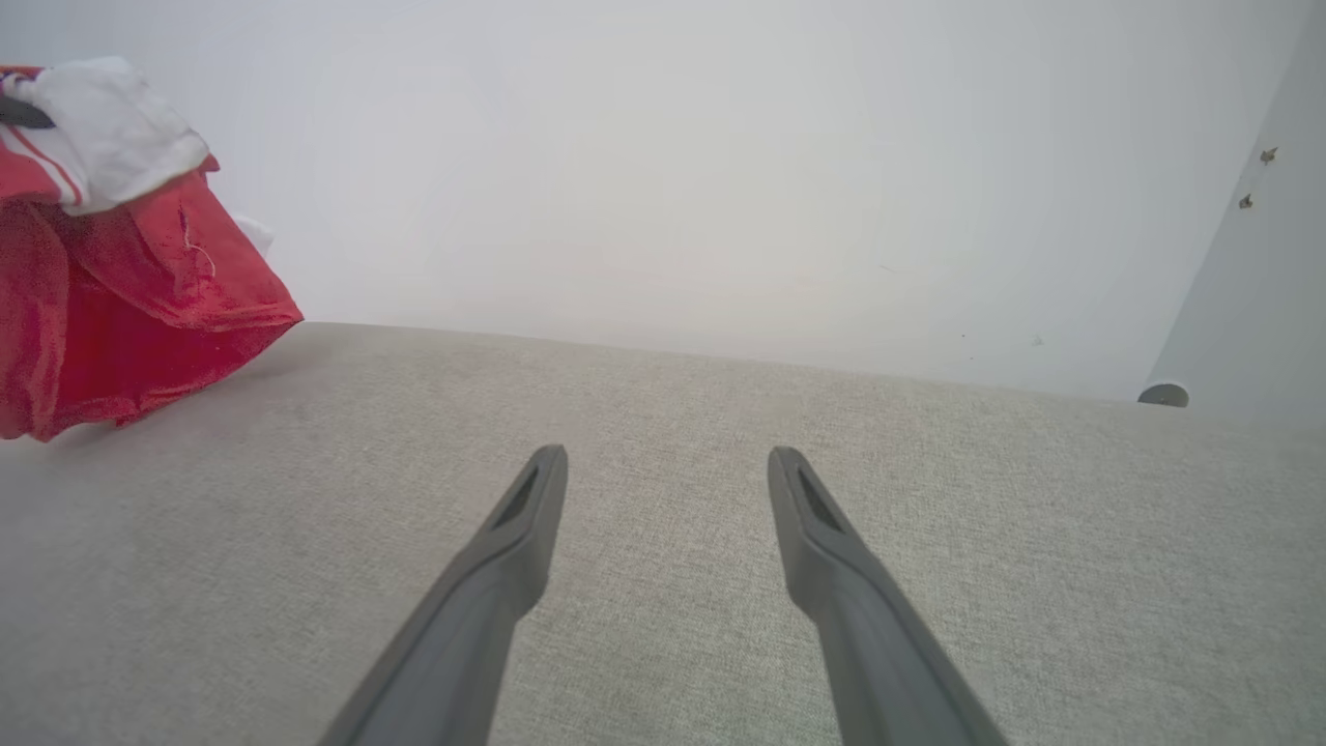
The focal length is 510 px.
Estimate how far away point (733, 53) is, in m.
0.426
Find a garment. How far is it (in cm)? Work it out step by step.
Location: (125, 302)
Edges: (151, 87), (151, 410)
Span in the image = 410 - 87 = 323 px
Actual span: about 21.7 cm
Depth = focal length * actual span / span in the image = 510 * 21.7 / 323 = 34.3 cm
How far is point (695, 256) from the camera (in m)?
0.535
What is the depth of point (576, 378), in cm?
35.7
